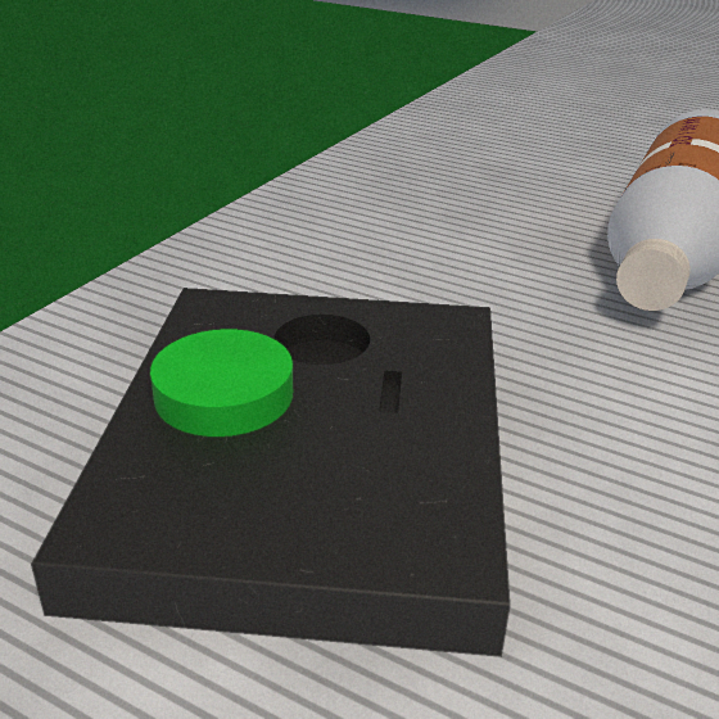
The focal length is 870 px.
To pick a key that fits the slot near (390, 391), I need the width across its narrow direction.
7 millimeters.

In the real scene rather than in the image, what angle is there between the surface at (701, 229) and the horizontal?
50°.

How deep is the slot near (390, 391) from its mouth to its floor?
5 millimeters.

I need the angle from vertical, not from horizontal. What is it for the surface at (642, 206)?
45°.

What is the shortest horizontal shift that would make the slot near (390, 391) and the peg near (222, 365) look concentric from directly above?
62 millimeters.

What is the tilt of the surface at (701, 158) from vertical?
82°.

